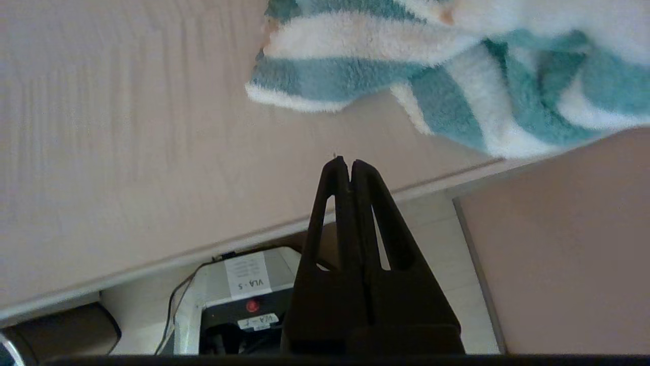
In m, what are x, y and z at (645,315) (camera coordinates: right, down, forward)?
(0.375, 0.154, 0.374)

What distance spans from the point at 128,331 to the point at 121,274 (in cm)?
107.7

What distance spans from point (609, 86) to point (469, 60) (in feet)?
0.299

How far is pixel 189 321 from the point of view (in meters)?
0.873

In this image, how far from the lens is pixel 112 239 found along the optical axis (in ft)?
0.917

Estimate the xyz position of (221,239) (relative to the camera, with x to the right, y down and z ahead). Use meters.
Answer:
(-0.084, 0.045, 0.263)

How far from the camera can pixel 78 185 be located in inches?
11.50

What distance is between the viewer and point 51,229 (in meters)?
0.290

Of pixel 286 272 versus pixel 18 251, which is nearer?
pixel 18 251

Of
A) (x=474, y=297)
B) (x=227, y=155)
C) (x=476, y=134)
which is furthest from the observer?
(x=474, y=297)

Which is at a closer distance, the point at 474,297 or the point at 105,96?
the point at 105,96

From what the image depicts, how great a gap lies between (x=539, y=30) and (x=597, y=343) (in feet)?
1.768

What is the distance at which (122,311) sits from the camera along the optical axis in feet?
3.663

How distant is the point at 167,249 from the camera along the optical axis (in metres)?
0.270

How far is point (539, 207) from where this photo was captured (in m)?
0.520

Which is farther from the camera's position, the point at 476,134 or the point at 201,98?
the point at 201,98

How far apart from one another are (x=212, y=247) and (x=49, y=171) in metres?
0.180

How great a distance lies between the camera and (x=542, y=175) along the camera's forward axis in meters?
0.484

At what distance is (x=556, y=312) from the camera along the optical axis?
0.573 metres

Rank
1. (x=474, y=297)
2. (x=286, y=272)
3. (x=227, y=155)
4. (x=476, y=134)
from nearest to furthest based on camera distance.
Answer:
(x=476, y=134) < (x=227, y=155) < (x=286, y=272) < (x=474, y=297)

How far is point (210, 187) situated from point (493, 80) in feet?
0.754

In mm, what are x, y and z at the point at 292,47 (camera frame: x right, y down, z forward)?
(-24, -104, 246)

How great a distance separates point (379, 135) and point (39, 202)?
312mm
